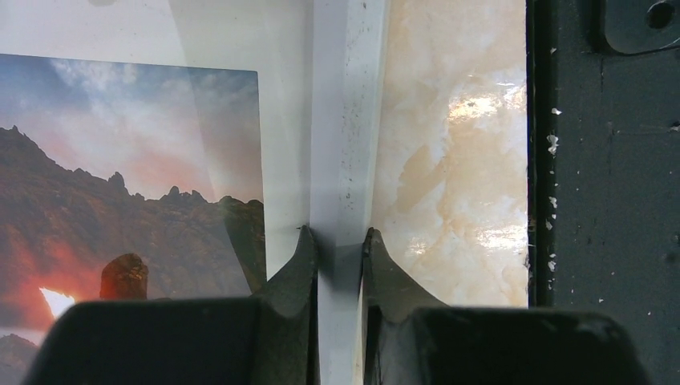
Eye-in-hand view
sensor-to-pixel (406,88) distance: 12.9 cm.
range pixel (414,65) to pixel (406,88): 0.8 cm.
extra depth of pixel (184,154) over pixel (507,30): 3.3 cm.
